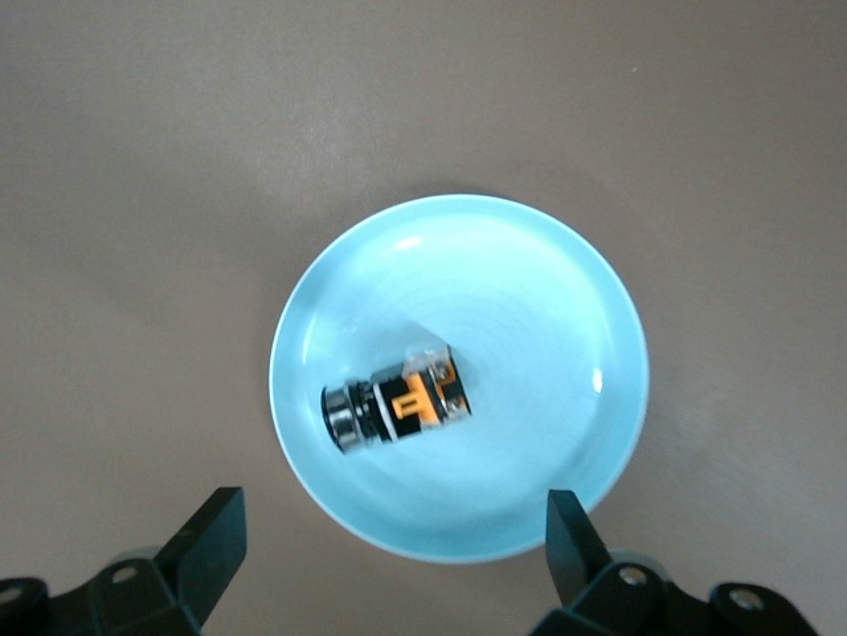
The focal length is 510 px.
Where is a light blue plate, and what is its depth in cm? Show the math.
Position in the image: (481, 274)
Endpoints: (303, 485), (611, 270)
Size in the image = sqrt((611 - 303)^2 + (485 - 270)^2) = 376 px
True size ≈ 18.6 cm
Distance from the camera = focal length * true size / size in the image = 510 * 18.6 / 376 = 25.2 cm
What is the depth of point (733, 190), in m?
0.260
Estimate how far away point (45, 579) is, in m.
0.286
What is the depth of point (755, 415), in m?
0.278
